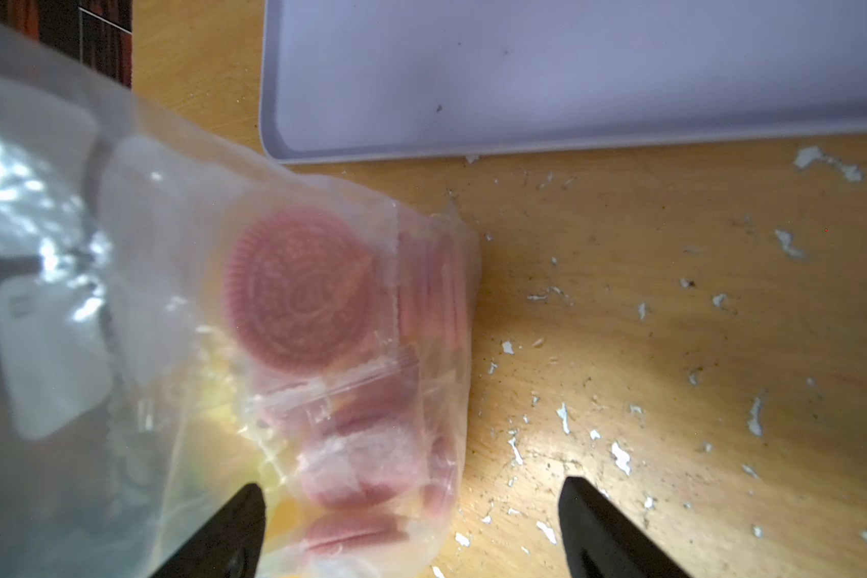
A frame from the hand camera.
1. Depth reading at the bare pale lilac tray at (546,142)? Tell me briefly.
0.150 m from the camera.
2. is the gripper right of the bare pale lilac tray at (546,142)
No.
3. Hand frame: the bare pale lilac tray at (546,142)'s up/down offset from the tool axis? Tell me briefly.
Looks like 0.080 m up.
